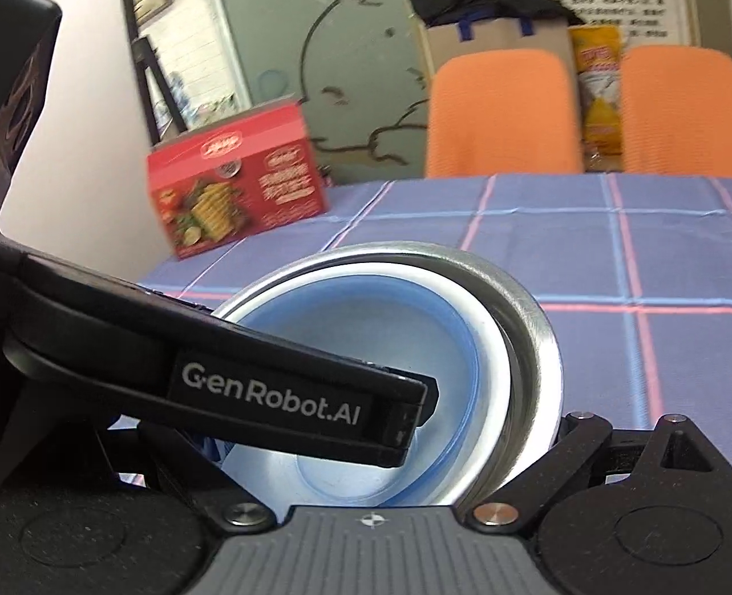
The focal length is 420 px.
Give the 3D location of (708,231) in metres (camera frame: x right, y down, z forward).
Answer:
(0.336, -0.062, 0.315)

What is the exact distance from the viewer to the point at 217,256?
0.54m

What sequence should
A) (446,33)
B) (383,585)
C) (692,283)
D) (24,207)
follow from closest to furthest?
(383,585), (692,283), (24,207), (446,33)

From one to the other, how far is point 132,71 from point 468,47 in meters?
0.90

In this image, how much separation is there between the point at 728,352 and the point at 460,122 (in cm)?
83.9

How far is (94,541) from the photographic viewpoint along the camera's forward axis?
0.143 ft

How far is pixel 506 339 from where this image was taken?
117 millimetres

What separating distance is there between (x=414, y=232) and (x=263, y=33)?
154.2 cm

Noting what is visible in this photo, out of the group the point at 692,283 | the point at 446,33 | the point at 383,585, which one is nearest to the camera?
the point at 383,585

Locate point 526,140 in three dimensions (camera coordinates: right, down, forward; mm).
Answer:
(352, -344, 847)

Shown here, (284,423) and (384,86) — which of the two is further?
(384,86)

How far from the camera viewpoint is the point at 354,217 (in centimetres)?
53.5

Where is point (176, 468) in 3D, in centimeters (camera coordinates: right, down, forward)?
(-3.5, 3.1, 6.8)

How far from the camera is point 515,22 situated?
961 millimetres

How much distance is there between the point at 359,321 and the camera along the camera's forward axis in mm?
158

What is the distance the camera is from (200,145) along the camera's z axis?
0.52 m

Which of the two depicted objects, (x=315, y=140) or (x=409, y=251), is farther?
(x=315, y=140)

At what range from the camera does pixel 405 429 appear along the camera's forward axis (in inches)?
3.50

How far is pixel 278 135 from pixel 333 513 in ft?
1.76

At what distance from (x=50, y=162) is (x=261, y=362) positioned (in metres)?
0.72

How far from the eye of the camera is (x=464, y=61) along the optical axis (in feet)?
2.86

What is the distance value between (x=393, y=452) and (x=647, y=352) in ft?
0.76

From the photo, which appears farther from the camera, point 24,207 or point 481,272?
point 24,207
